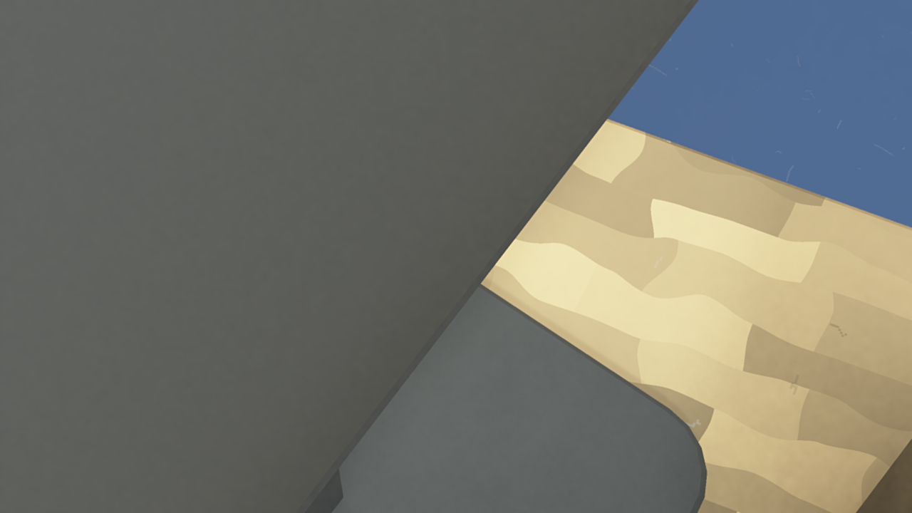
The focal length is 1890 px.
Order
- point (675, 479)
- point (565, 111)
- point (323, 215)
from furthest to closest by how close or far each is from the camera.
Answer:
point (675, 479) > point (565, 111) > point (323, 215)

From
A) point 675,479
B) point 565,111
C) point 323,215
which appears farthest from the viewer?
point 675,479

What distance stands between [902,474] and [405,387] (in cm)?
15.9

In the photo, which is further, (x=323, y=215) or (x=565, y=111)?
(x=565, y=111)

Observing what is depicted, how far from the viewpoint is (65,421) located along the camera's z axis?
1.016 feet

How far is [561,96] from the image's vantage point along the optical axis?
1.569ft

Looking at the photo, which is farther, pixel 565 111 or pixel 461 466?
pixel 461 466

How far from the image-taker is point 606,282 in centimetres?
61.5

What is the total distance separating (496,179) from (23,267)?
0.219 m

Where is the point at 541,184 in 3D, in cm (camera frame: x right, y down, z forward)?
(2.3, -2.0, 51.6)

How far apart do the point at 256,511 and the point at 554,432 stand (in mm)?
154

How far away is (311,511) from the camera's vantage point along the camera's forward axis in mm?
548

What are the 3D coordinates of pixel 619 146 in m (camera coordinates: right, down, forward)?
(0.055, -0.037, 0.635)

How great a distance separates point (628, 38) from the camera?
1.662 ft

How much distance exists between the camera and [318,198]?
1.171 ft

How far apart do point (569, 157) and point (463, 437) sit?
0.339 ft

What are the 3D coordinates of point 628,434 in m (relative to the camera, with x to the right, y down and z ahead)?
(0.053, 0.055, 0.584)

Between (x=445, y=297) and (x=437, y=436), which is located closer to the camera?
(x=445, y=297)

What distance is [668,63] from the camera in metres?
1.374

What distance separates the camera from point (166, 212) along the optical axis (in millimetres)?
296

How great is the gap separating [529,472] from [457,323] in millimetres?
53

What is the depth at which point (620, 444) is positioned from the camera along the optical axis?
583mm

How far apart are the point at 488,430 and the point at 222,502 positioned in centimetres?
17.5
